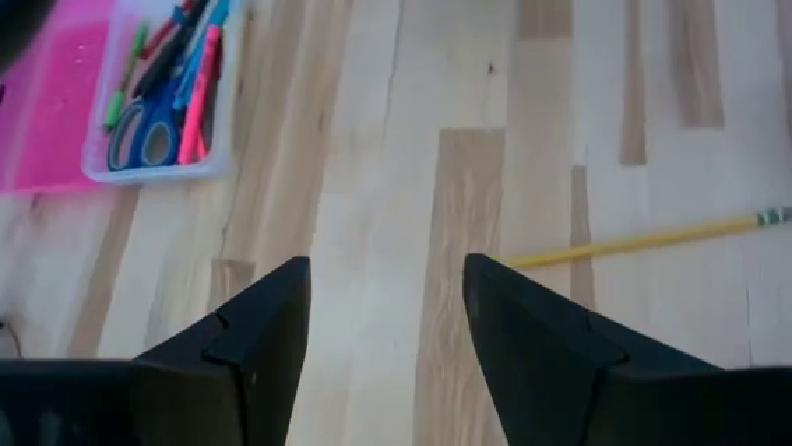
Tell me the gap between the fingertips and the yellow pencil near (654, 239). Report lengths in centimeters.
The yellow pencil near (654, 239) is located 24.6 cm from the end effector's fingertips.
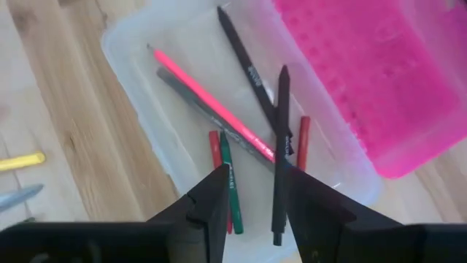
Tell me the gap between the fingertips and the dark pen near (281, 154). Report lengths in centimeters.
The dark pen near (281, 154) is located 9.2 cm from the end effector's fingertips.
